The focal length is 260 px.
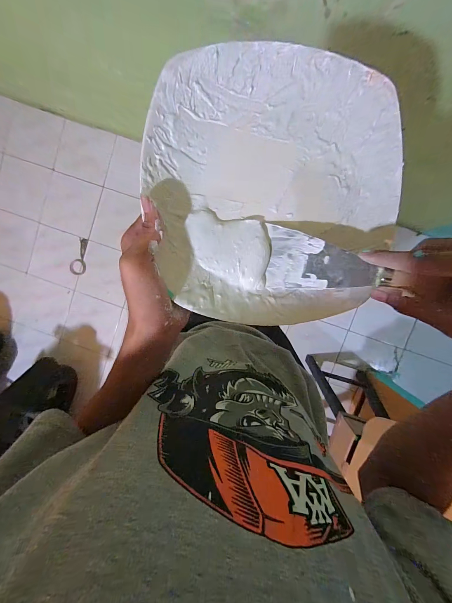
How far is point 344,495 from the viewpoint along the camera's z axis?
9.41 inches

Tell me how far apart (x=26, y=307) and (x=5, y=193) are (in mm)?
664

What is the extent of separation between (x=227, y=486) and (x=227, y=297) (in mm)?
153

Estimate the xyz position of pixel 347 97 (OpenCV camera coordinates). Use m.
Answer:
(0.110, -0.183, 0.232)

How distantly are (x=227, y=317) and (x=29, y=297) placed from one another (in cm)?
171.1

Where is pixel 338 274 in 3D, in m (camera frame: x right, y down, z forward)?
(0.104, -0.025, 0.238)

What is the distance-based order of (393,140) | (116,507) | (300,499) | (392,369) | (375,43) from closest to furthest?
1. (116,507)
2. (300,499)
3. (393,140)
4. (375,43)
5. (392,369)

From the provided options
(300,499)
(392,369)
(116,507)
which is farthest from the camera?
(392,369)

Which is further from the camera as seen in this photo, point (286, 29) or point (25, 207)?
point (25, 207)

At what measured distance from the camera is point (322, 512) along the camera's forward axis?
0.206m

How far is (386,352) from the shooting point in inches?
54.21

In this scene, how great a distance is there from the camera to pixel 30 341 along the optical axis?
1.513m

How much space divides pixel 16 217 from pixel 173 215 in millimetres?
1750

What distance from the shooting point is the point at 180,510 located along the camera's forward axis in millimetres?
166

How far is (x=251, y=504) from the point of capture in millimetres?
187

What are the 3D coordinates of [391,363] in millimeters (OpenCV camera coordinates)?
(877, 327, 1370)

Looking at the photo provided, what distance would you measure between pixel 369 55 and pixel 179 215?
1.980 ft

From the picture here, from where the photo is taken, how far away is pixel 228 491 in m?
0.189

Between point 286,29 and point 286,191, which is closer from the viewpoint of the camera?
point 286,191

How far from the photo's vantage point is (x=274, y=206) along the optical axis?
0.252m

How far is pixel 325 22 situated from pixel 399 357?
1388mm

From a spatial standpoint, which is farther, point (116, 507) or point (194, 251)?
point (194, 251)

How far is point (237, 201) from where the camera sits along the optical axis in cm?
24.8
